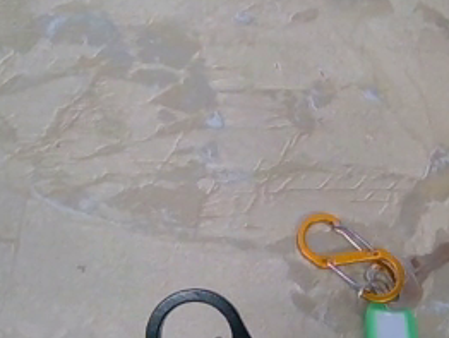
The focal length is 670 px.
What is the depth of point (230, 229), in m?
0.289
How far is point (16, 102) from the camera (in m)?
0.284
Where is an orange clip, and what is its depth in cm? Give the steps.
Pixel: (365, 254)
Edges: (300, 224), (400, 291)
Apparent span = √((400 - 300)² + (291 - 224)²) = 120 px
Real span ≈ 5.2 cm
Distance from the camera = focal length · real span / apparent span = 670 · 5.2 / 120 = 29.0 cm
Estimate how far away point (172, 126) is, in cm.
29.5
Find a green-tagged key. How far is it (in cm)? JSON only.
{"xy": [388, 330], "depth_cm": 28.6}
